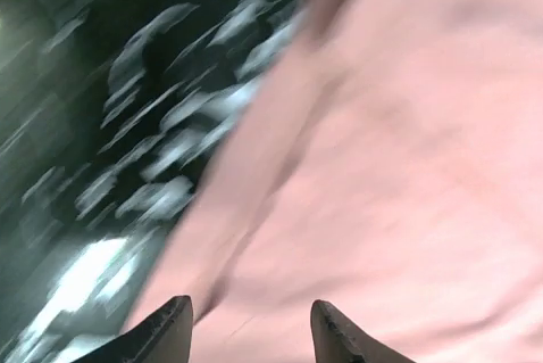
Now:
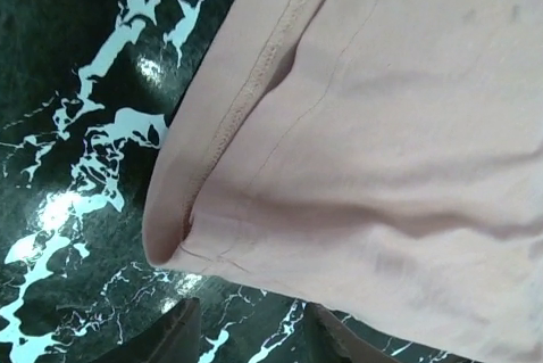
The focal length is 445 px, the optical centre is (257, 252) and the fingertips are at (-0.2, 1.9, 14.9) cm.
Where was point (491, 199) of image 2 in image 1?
[451, 360]
